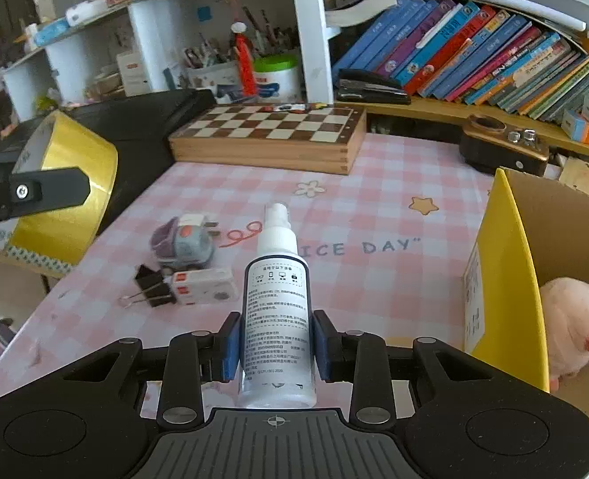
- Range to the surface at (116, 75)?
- 781 millimetres
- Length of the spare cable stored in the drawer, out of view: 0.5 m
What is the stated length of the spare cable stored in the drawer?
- 0.5 m
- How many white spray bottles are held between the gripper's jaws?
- One bottle
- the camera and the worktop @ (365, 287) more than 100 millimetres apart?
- yes
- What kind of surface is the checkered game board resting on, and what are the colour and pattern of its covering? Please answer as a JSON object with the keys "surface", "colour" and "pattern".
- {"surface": "table", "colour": "pink and white", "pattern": "checked"}
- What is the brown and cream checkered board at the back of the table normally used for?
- It is normally used for playing board games such as chess or draughts.
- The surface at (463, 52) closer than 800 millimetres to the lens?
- yes
